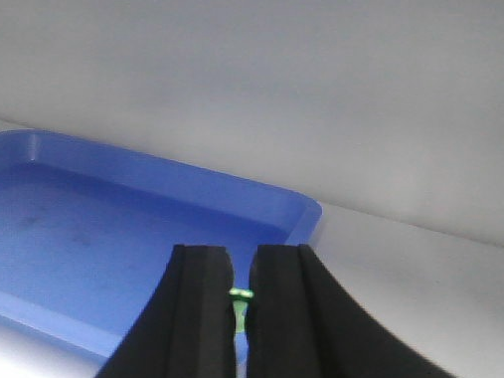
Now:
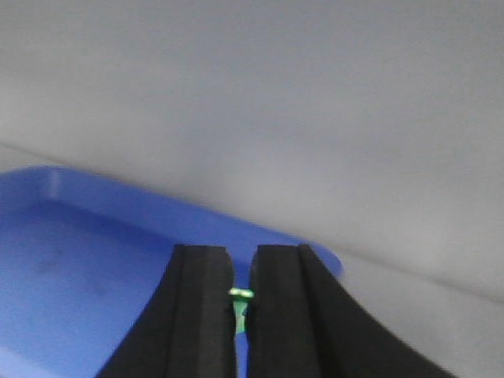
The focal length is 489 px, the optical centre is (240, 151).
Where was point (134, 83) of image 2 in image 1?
[109, 45]
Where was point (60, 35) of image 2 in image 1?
out of view
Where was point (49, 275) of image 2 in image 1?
[33, 229]
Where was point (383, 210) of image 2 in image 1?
[357, 161]
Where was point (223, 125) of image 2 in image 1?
[199, 85]
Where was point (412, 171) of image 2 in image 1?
[384, 122]
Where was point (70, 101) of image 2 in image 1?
[44, 67]
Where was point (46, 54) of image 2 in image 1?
[17, 19]
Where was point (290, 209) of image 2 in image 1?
[268, 164]
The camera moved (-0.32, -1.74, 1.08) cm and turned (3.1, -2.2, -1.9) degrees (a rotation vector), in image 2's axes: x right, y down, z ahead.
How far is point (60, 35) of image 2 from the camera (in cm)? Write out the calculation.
In image 1: out of view, so can't triangulate
Estimated depth ~ 62.5 cm
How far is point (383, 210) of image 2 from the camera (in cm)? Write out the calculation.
In image 1: (357, 161)
Lens distortion: small
Without the rotation = (357, 161) rotated by (-3.1, 2.2, 1.9) degrees = (377, 192)
Parallax in y = 192 - 210 = -18 px
Pixels from centre = 192 - 151 = 41 px
Depth = (focal length * move down - pixels from centre * move ahead) / parallax = (489 * (-1.74) - 41 * 1.08) / (-18) = (-850.86 - 44.28) / (-18) = -895.14 / (-18) = 49.7 cm
